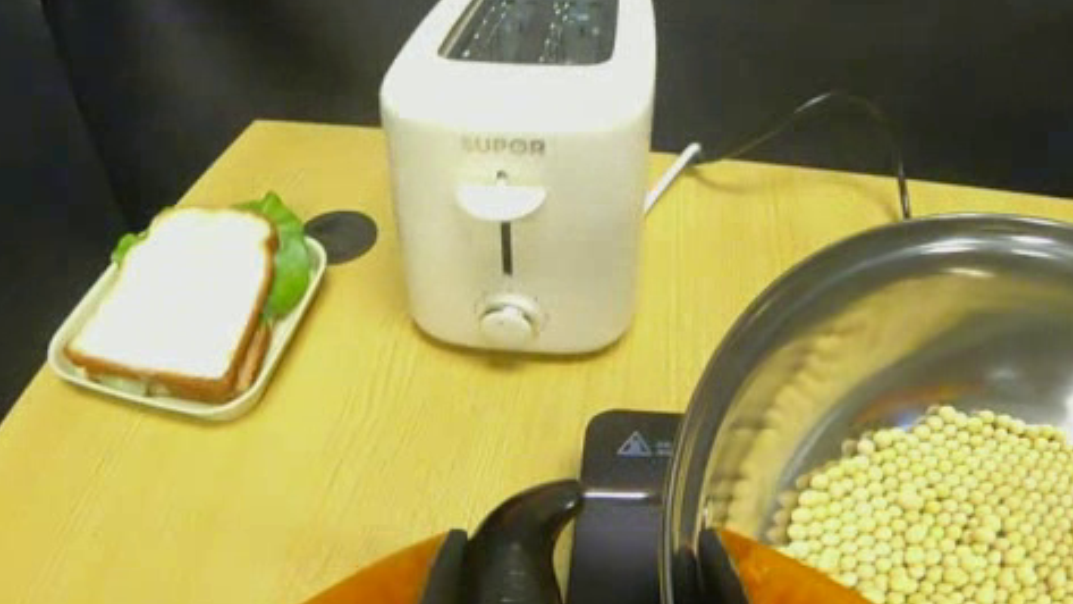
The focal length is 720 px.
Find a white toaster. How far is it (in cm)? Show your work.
Pixel: (516, 89)
Endpoints: (389, 149), (644, 167)
Span in the image = √((644 - 389)² + (167 - 149)²) = 256 px
Real span ≈ 11.0 cm
Depth = focal length · real span / span in the image = 720 · 11.0 / 256 = 30.9 cm
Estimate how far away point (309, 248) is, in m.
0.409
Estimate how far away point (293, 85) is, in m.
0.603
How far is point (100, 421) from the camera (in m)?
0.305
